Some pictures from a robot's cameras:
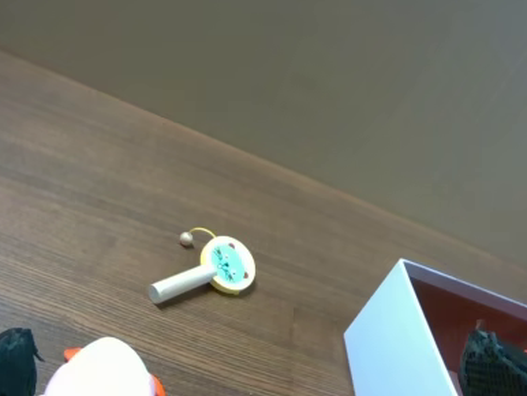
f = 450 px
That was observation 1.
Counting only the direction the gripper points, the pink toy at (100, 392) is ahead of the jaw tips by 3.0 in.
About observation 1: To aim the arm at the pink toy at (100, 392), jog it 2.8 in left and 4.1 in down.
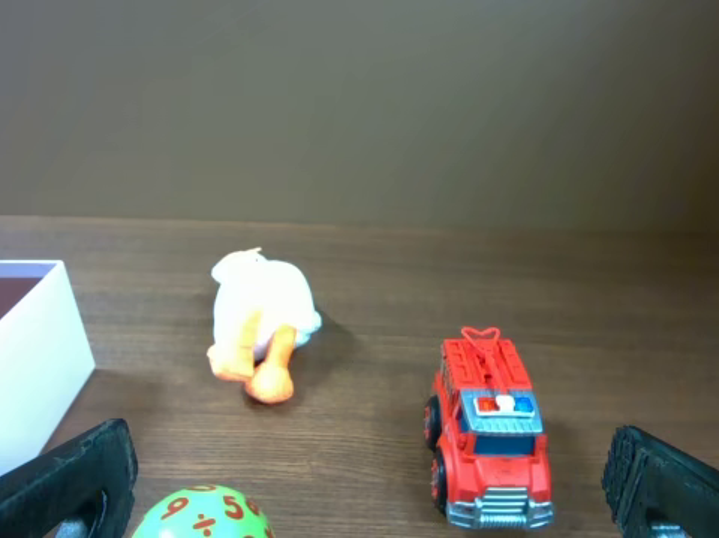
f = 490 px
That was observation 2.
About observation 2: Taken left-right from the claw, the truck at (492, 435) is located 2.2 in right.
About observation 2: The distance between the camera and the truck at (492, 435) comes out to 9.6 in.
